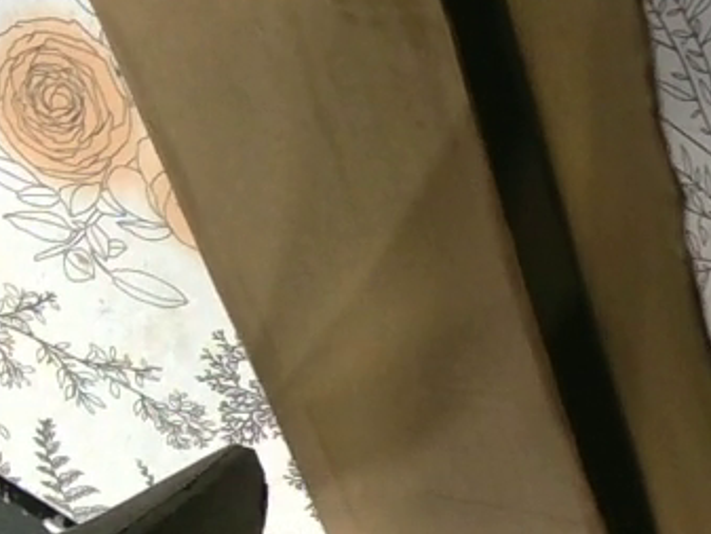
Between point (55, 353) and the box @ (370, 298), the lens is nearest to the box @ (370, 298).
